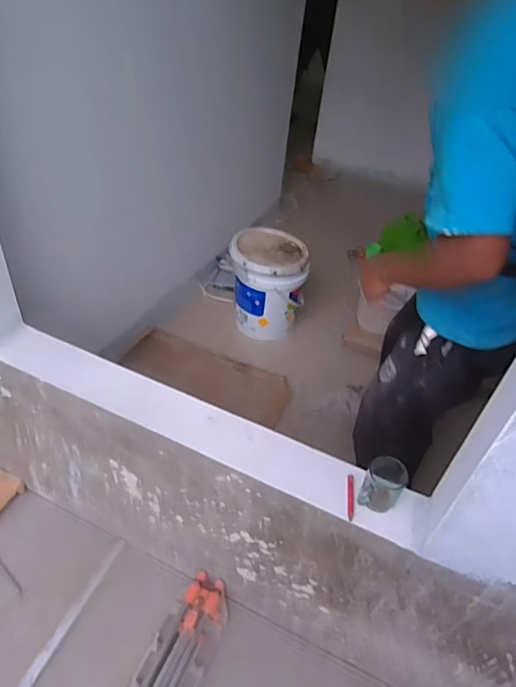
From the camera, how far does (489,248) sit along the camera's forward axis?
0.660 metres

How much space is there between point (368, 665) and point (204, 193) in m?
1.742

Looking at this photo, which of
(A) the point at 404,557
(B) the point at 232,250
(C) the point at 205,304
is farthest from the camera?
(C) the point at 205,304

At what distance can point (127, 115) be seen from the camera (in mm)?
1683

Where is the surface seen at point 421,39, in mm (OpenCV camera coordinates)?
(253, -472, 746)

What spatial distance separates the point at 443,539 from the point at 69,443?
84.9 centimetres

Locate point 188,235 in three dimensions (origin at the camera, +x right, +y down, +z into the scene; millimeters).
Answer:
(-297, -459, 2039)

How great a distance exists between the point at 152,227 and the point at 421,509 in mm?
1464

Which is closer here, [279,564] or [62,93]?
[279,564]

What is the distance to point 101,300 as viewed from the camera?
5.779 feet

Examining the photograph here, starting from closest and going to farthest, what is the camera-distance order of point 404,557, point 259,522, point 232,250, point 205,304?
1. point 404,557
2. point 259,522
3. point 232,250
4. point 205,304

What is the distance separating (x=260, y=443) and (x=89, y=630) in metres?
0.687

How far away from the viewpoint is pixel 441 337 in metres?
0.931

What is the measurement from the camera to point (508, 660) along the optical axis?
89.2cm

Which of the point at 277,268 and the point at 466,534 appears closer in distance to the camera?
the point at 466,534

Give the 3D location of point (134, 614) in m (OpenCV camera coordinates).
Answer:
(-0.310, 0.677, 1.201)

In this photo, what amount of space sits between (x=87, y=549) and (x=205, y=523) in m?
0.440

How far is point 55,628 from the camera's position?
3.819 ft

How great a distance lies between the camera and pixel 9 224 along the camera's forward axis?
1.418 metres

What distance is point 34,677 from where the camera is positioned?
3.612ft

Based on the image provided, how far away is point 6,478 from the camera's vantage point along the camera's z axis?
1.432 meters

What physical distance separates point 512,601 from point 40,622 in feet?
3.448
